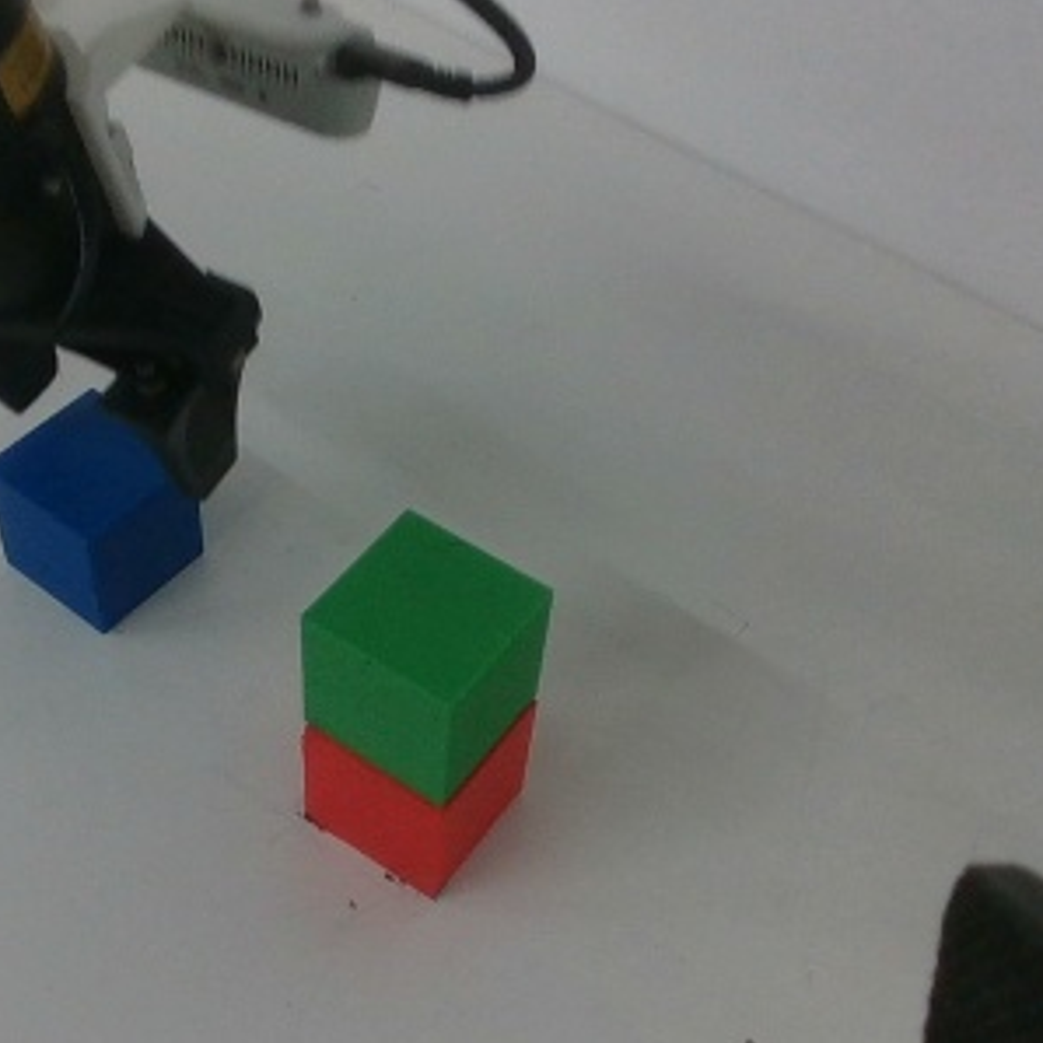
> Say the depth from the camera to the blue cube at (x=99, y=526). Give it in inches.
19.8 inches
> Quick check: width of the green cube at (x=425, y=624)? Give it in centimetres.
6.5 centimetres
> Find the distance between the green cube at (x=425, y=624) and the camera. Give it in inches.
16.4 inches
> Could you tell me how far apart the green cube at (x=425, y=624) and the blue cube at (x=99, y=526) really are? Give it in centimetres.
13.4 centimetres
